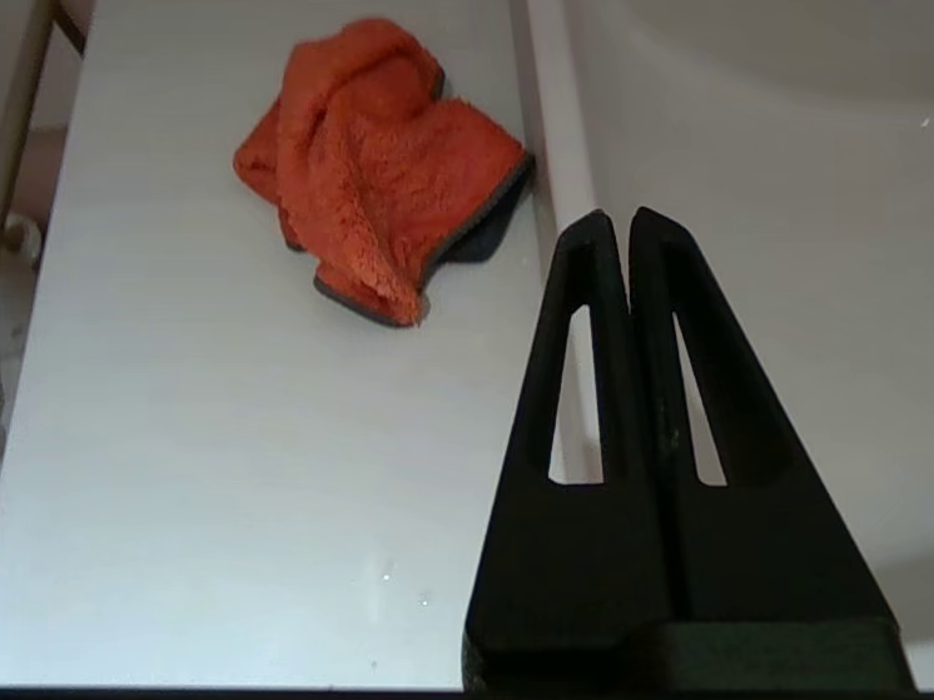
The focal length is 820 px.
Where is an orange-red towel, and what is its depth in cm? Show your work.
Location: (390, 170)
Opposite edges: (283, 81), (463, 259)
Size in pixels = sqrt((463 - 283)^2 + (259 - 81)^2) = 253 px
Physical size: about 10.2 cm
Depth = focal length * physical size / size in pixels = 820 * 10.2 / 253 = 33.1 cm
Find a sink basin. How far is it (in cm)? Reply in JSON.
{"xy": [845, 58], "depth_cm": 45.1}
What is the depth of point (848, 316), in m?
0.400
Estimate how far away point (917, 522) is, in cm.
34.9
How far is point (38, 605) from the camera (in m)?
0.293
